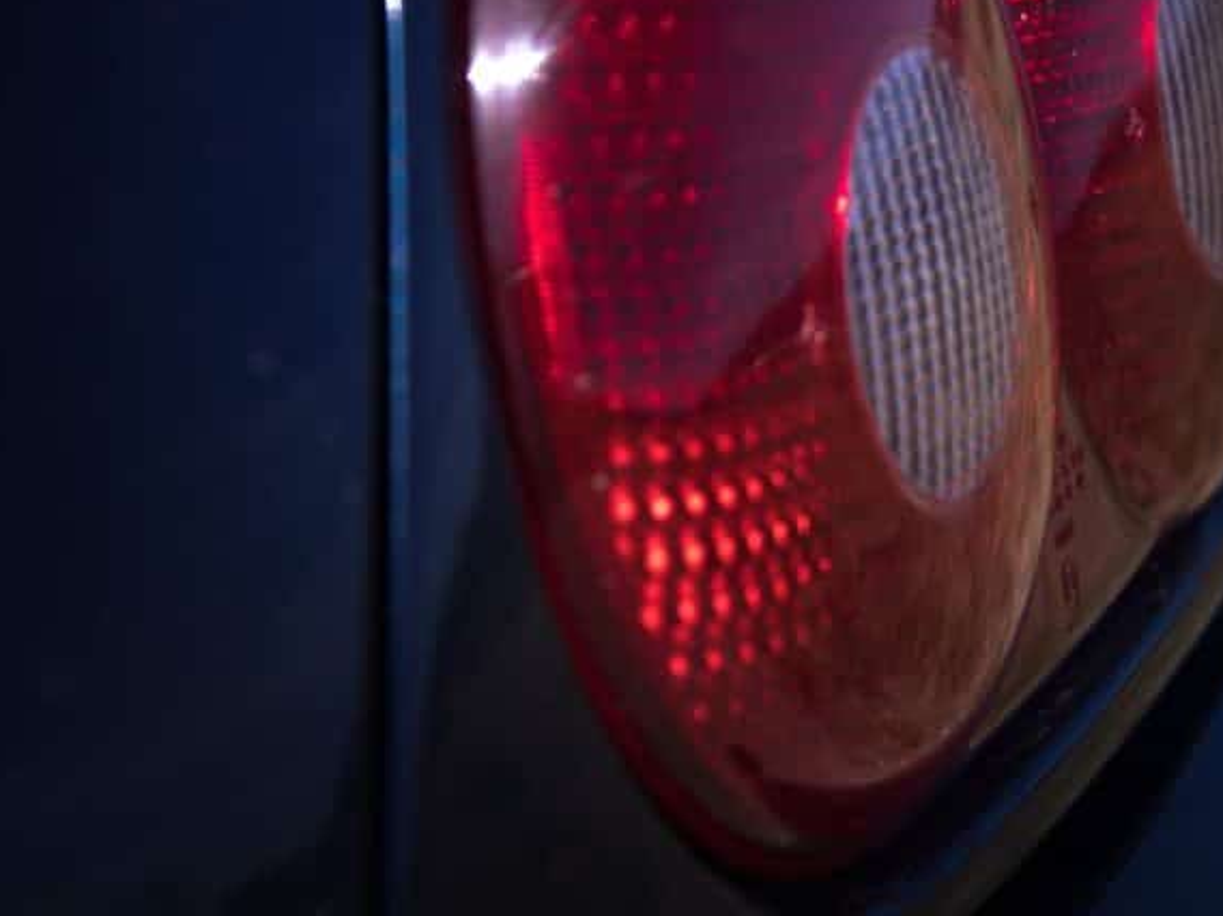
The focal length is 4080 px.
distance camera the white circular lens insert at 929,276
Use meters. about 0.647 meters
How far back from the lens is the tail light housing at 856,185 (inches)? about 24.8 inches
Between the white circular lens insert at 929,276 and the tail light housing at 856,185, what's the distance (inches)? about 1.0 inches
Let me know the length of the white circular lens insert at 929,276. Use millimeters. about 72 millimeters
